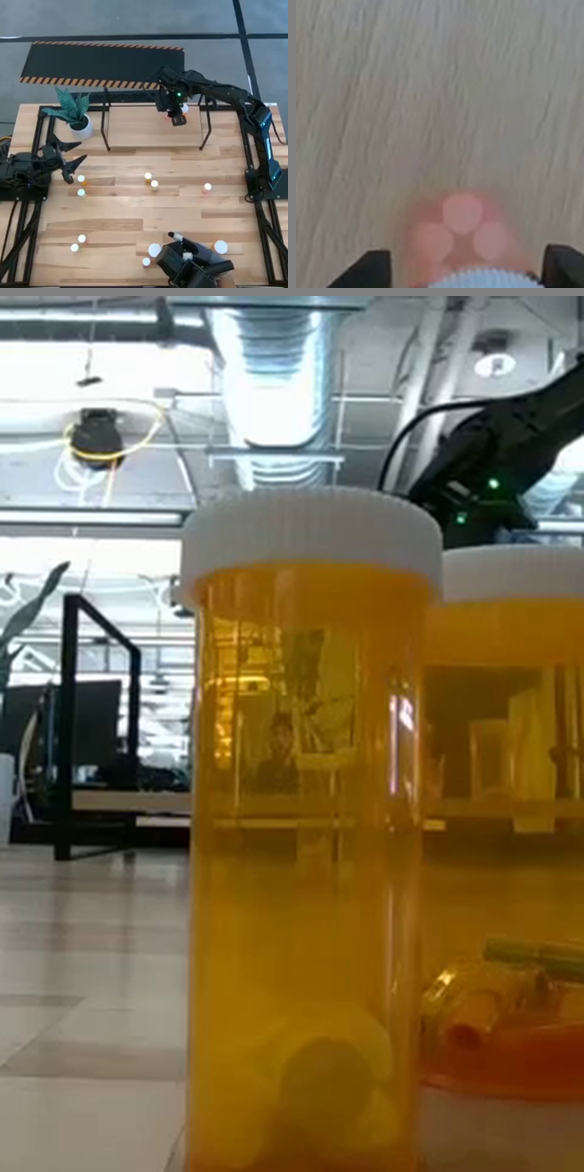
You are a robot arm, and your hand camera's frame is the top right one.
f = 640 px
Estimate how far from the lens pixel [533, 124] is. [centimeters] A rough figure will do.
14

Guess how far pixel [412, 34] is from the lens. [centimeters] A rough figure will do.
14

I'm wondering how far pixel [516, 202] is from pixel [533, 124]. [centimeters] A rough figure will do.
2

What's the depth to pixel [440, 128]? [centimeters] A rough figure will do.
14

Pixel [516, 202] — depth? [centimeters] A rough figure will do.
15

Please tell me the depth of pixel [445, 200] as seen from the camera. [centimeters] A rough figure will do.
14

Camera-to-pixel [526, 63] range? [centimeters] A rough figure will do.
14

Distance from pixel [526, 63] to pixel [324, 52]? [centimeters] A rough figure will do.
4

